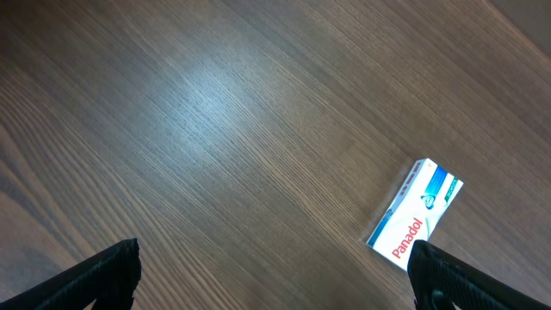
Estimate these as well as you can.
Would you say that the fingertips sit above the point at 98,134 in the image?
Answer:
no
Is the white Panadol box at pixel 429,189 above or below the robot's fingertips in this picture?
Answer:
above
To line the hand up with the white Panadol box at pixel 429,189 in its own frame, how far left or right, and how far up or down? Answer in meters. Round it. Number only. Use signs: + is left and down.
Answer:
[-0.17, 0.10]
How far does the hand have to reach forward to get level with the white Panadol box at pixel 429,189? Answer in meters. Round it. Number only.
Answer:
0.19
